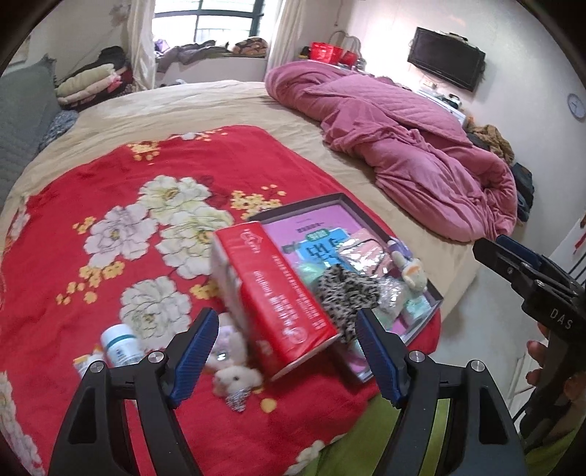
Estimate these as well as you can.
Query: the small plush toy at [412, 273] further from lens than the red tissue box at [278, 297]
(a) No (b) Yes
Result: b
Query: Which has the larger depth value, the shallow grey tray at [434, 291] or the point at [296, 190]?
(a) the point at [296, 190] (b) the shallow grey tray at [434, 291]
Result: a
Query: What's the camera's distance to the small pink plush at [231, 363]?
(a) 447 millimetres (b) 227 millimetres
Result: b
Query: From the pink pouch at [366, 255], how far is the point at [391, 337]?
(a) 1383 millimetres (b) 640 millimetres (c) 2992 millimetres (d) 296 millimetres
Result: d
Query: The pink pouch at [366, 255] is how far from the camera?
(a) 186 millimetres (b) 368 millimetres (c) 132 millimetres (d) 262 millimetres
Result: b
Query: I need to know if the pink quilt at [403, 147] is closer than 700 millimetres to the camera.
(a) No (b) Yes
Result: b
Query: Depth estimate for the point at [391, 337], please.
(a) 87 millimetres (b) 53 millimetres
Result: a
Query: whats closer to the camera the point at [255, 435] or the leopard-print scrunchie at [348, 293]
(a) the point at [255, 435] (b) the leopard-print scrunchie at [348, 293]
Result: a
